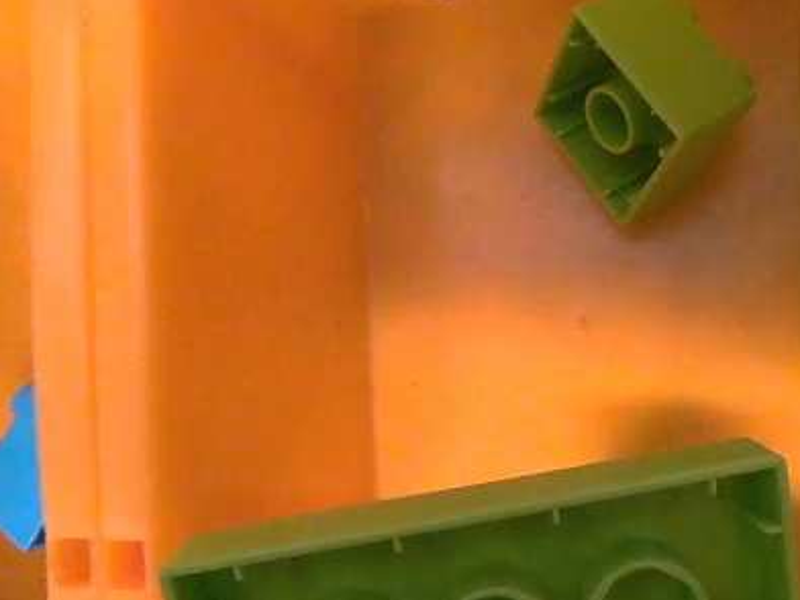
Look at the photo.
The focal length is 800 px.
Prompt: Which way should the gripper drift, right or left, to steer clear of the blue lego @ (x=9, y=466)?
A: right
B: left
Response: A: right

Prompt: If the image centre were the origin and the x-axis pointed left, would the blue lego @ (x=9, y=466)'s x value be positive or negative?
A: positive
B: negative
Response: A: positive

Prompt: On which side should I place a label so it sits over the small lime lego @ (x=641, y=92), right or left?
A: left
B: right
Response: B: right

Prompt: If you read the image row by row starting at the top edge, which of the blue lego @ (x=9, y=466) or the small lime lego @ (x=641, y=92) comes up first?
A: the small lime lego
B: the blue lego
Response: A: the small lime lego

